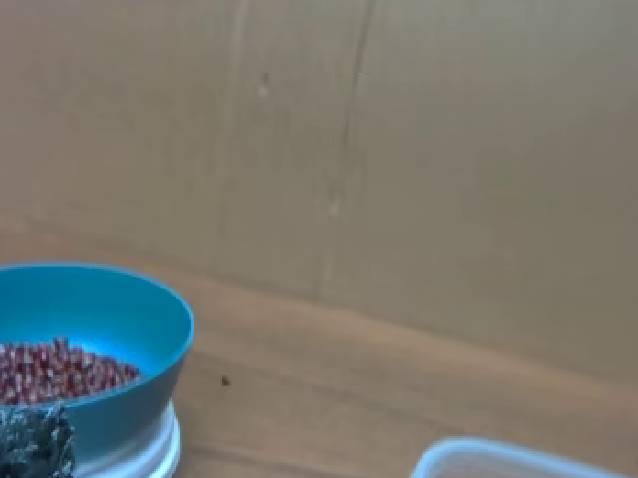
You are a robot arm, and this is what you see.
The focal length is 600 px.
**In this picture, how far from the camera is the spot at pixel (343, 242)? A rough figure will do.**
651 millimetres.

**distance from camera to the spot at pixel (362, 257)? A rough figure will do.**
648 millimetres.

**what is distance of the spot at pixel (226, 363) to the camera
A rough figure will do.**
534 millimetres.

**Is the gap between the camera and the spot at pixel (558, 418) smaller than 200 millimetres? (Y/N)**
N.

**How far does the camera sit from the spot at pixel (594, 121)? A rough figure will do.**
542 millimetres.

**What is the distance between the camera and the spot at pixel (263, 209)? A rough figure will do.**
672 millimetres.

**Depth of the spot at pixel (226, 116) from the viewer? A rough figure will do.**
660 millimetres.

